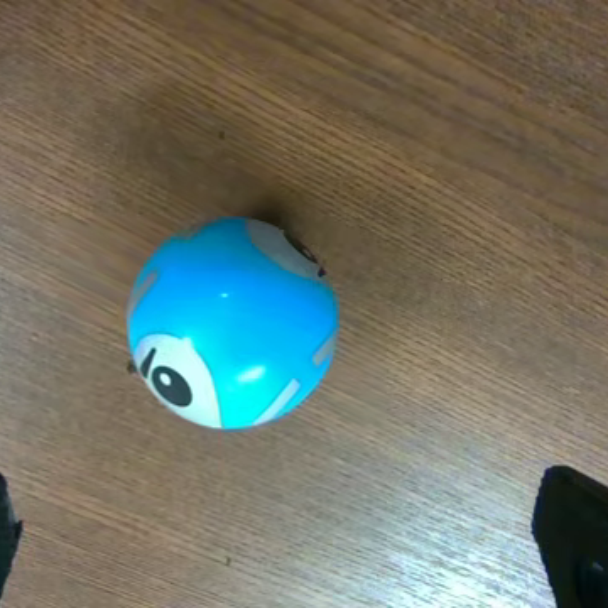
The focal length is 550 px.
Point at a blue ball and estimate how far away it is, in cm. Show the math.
Pixel: (230, 321)
Edge pixels: (154, 253), (306, 396)
Apparent size = √((306 − 154)² + (396 − 253)²) = 209 px
Real size ≈ 5.6 cm
Depth = focal length × real size / apparent size = 550 × 5.6 / 209 = 14.7 cm
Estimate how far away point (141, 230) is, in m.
0.187
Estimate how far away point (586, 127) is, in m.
0.186
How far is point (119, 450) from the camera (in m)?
0.202
